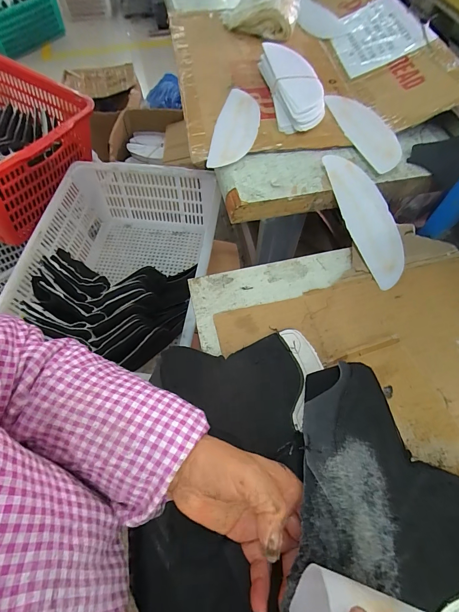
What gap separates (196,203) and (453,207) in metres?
0.616

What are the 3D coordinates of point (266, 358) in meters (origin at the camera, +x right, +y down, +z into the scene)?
(0.045, 0.064, 0.387)

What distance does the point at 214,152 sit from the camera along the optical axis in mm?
509

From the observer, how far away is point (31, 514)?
0.190m

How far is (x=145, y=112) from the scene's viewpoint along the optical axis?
1286 mm

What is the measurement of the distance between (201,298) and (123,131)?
4.043 feet

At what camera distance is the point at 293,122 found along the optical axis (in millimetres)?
527

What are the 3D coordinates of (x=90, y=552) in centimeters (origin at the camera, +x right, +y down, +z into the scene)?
(-9.7, 17.3, 22.3)

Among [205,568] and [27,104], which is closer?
[205,568]

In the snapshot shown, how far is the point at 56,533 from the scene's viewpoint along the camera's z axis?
7.95 inches

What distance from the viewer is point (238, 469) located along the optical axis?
0.229 meters

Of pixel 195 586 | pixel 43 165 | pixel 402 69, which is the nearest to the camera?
pixel 195 586

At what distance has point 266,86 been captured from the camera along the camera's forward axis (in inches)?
23.21

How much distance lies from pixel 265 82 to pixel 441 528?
2.264 ft

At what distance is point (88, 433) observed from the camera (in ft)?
0.832

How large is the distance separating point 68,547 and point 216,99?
667 millimetres

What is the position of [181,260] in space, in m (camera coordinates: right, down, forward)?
(-0.139, -0.131, 0.926)

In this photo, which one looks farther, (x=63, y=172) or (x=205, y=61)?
(x=63, y=172)

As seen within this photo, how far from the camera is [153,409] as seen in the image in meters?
0.264

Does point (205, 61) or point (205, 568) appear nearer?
point (205, 568)

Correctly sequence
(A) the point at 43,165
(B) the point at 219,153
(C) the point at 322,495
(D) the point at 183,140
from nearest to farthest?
(C) the point at 322,495
(B) the point at 219,153
(A) the point at 43,165
(D) the point at 183,140

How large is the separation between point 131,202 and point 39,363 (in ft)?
2.361

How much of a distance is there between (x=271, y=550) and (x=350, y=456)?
0.327ft
